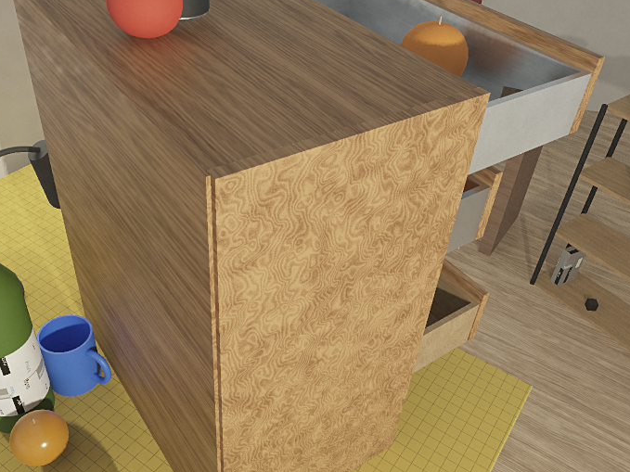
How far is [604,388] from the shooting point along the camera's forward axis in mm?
2153

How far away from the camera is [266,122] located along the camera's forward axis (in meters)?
0.47

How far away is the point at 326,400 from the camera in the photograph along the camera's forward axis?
2.224 feet

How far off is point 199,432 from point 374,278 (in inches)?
9.71

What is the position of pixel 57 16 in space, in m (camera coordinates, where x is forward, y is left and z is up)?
(0.600, 0.249, 0.213)

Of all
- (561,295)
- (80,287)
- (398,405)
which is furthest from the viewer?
(561,295)

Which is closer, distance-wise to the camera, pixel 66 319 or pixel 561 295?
pixel 66 319

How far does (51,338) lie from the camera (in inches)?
35.60

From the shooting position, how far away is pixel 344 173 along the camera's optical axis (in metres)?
0.48

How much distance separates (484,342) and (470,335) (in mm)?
1474

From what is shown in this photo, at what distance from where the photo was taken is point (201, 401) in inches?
23.47

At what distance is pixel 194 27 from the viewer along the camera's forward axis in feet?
1.99

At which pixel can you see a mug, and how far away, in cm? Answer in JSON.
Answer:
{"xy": [75, 363], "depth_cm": 86.6}

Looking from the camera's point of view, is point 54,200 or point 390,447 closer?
point 390,447

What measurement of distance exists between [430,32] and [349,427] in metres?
0.48

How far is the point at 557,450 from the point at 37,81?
6.054 feet

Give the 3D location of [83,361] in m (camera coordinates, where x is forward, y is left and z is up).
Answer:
(0.873, 0.328, -0.177)

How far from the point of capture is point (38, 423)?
0.79 metres
